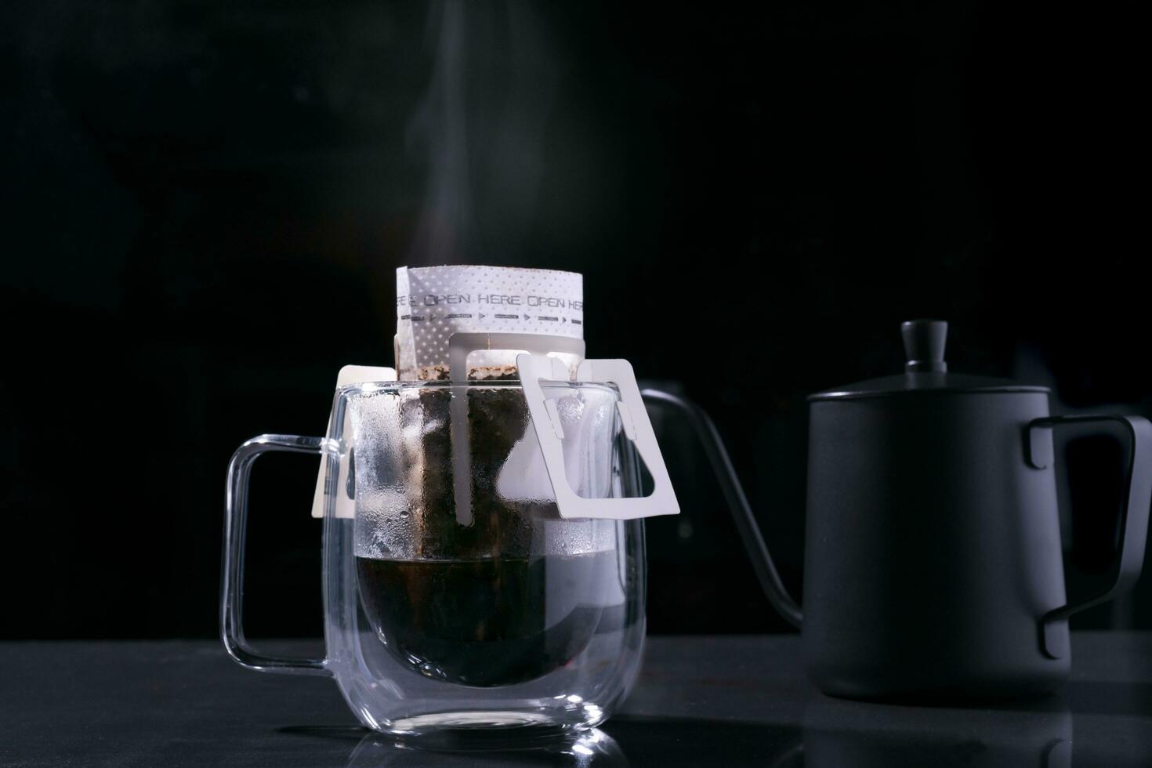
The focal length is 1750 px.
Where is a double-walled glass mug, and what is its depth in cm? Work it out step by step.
Pixel: (463, 557)
Edges: (228, 478), (643, 620)
Apparent size = sqrt((643 - 228)**2 + (620 - 478)**2) = 439 px
True size ~ 13.0 cm
Distance = focal length * true size / apparent size = 1750 * 13.0 / 439 = 51.8 cm
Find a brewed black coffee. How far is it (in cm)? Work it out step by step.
Pixel: (485, 614)
Edges: (367, 616), (603, 609)
Apparent size = sqrt((603 - 367)**2 + (616 - 609)**2) = 236 px
True size ~ 6.9 cm
Distance = focal length * true size / apparent size = 1750 * 6.9 / 236 = 51.2 cm
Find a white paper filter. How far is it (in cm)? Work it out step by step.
Pixel: (480, 309)
Edges: (396, 324), (583, 291)
Apparent size = sqrt((583 - 396)**2 + (324 - 291)**2) = 190 px
True size ~ 5.6 cm
Distance = focal length * true size / apparent size = 1750 * 5.6 / 190 = 51.6 cm
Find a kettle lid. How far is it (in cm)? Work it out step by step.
Pixel: (923, 371)
Edges: (808, 399), (1045, 387)
Apparent size = sqrt((1045 - 808)**2 + (399 - 387)**2) = 237 px
True size ~ 7.9 cm
Distance = focal length * true size / apparent size = 1750 * 7.9 / 237 = 58.3 cm
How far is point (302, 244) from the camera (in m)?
0.767
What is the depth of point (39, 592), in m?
0.770
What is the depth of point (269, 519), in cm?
76.3
